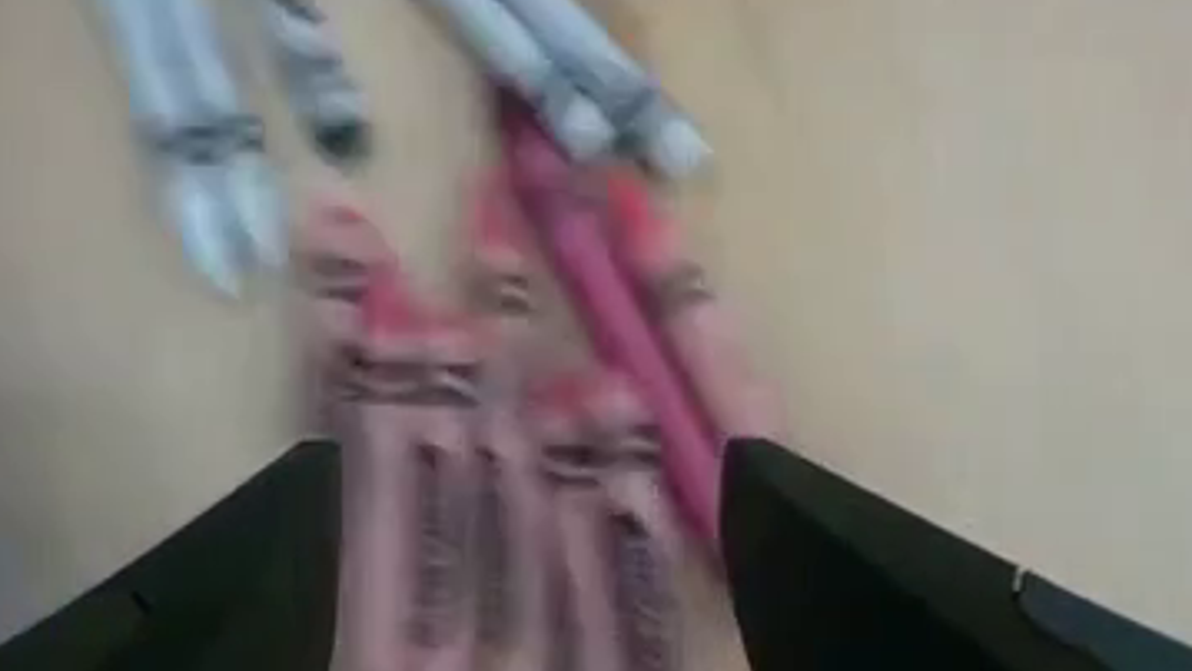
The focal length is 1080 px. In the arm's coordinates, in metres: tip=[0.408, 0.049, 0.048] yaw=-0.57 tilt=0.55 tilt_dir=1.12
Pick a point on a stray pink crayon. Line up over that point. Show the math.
Stray pink crayon: pixel (642, 549)
Where the gripper would land: (536, 485)
Gap right in the picture ≈ 0.015 m
Gap up in the picture ≈ -0.008 m
Picture right, in the arm's axes = (cos(yaw), sin(yaw)) = (cos(-0.57), sin(-0.57)) = (0.842, -0.540)
Picture up, in the arm's axes = (-sin(yaw), cos(yaw)) = (0.540, 0.842)
Move = gap right × picture right + gap up × picture up = 0.015 × (0.842, -0.540) + (-0.008) × (0.540, 0.842) = (0.008, -0.015) m
New position = tip + move = (0.408, 0.049) + (0.008, -0.015) = (0.416, 0.034) m
Distance to move = √(0.008² + (-0.015)²) = 0.017 m
Lined up before moving (within 0.02 m)? 0.017 < 0.02, so yes
